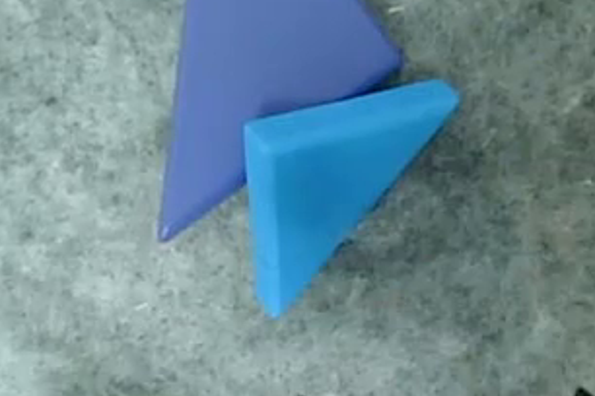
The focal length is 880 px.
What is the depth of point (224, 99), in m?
0.139
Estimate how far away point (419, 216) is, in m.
0.152
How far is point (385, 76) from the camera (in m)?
0.142
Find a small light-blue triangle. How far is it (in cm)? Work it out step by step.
Pixel: (325, 173)
Endpoints: (263, 119), (370, 209)
Size in pixels = sqrt((370 - 263)^2 + (209 - 119)^2) = 140 px
Physical size ≈ 2.3 cm
Distance from the camera = focal length * physical size / size in pixels = 880 * 2.3 / 140 = 14.5 cm
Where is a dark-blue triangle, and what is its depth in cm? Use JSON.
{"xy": [255, 26], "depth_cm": 13.8}
